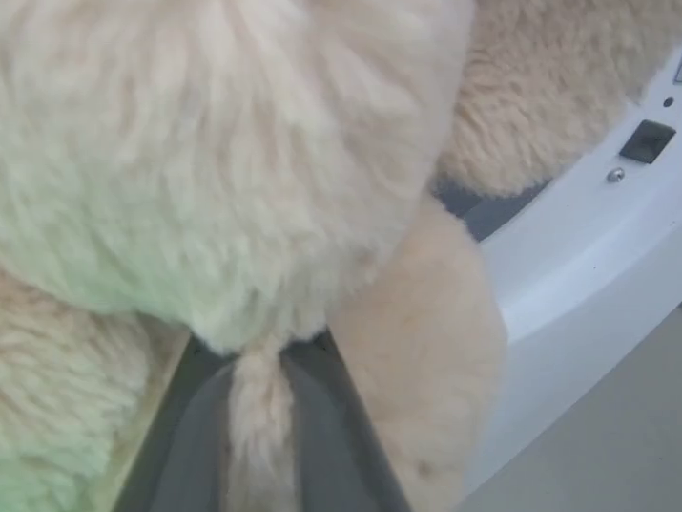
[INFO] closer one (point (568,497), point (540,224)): point (540,224)
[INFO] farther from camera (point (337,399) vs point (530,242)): point (530,242)
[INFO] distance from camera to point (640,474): 75.4 centimeters
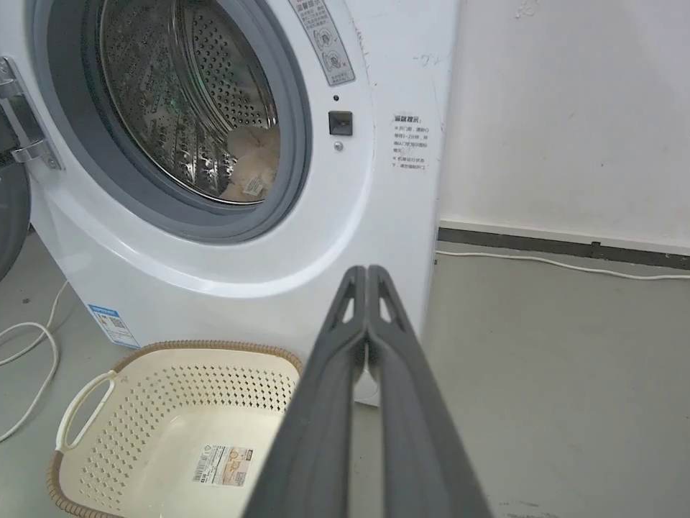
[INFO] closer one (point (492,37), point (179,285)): point (179,285)
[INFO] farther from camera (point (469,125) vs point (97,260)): point (469,125)
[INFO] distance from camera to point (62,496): 38.4 centimeters
